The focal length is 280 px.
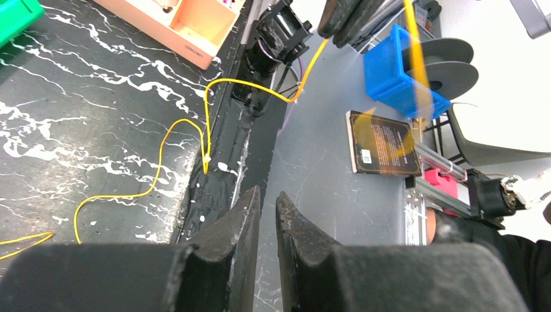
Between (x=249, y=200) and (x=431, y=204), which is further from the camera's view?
(x=431, y=204)

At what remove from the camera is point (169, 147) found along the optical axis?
0.424m

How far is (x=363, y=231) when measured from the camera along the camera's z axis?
1.937 feet

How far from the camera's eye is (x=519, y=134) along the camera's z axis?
1728 millimetres

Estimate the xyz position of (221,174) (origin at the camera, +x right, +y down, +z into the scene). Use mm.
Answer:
(-80, 25, 456)

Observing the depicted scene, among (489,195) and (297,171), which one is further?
(489,195)

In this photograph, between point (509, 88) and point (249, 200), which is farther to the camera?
point (509, 88)

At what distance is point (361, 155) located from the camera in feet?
2.076

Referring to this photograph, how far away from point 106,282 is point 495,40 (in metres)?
3.086

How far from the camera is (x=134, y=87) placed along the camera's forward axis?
0.421 meters

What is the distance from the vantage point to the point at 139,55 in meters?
0.438

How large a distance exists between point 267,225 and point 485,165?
1.934 metres

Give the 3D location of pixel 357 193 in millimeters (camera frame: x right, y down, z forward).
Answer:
(188, 75, 610)

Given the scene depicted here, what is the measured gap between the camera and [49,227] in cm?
32.4

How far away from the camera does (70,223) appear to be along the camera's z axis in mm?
335

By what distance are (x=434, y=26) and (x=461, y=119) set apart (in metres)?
1.493

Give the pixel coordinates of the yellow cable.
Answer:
[184, 120]

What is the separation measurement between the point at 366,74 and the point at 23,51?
69.6 cm
